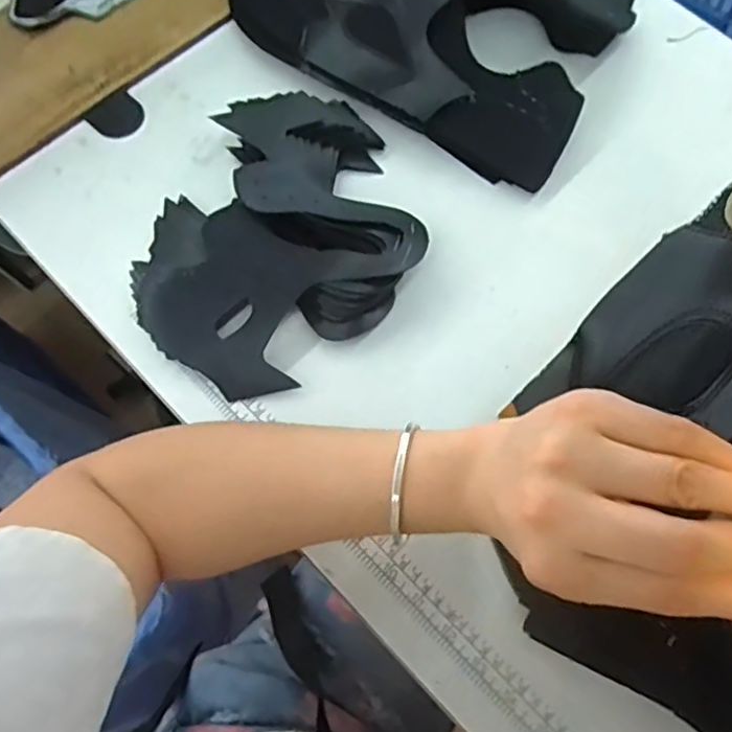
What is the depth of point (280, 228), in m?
0.450
